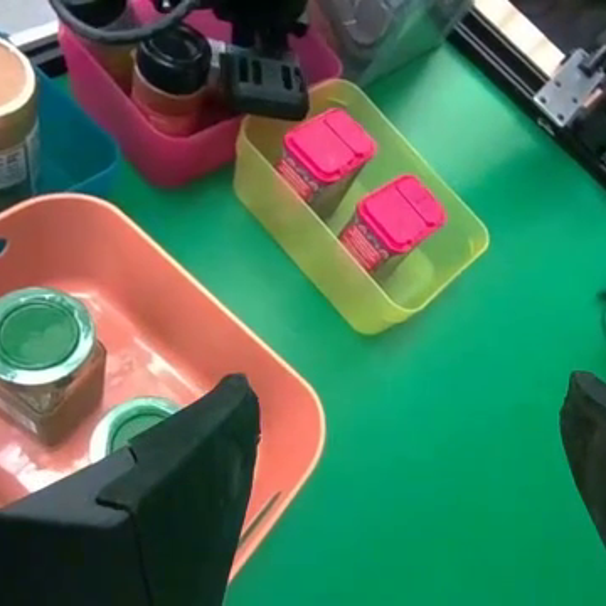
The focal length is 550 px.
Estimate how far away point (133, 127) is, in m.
0.369
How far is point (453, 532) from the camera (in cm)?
39.3
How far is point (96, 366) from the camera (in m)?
0.264
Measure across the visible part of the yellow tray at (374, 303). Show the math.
Real span ≈ 13.9 cm
Edges: (289, 255), (410, 145)
Span in the image = √((410 - 289)² + (255 - 145)²) = 164 px
